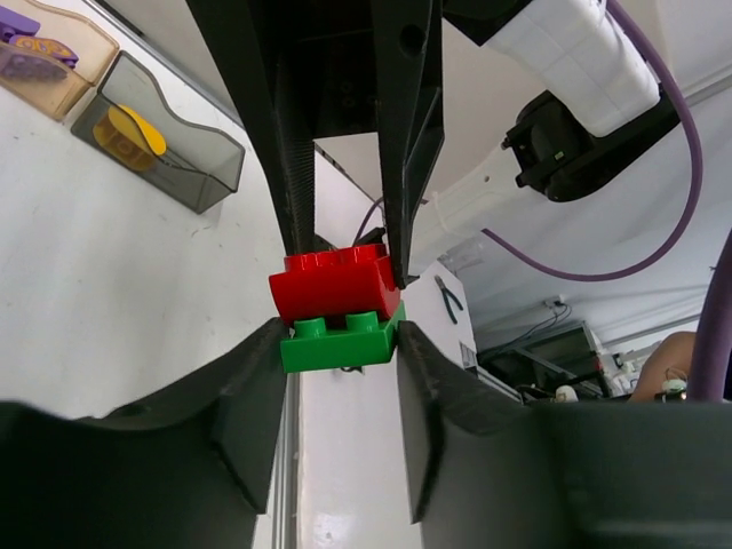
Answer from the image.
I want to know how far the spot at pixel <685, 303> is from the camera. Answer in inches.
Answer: I'd estimate 109.1 inches.
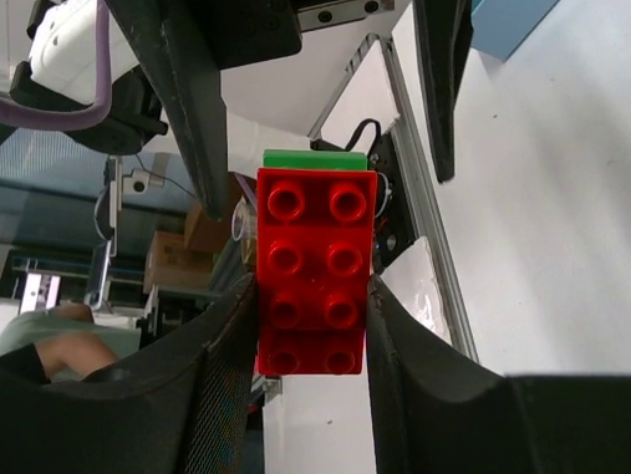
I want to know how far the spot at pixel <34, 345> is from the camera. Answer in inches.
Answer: I'd estimate 44.1 inches.
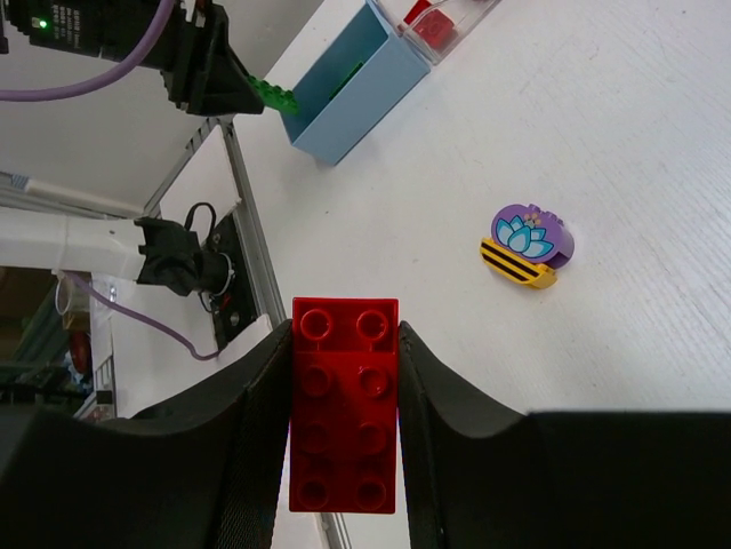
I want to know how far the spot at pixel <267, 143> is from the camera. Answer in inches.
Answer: I'd estimate 27.4 inches.
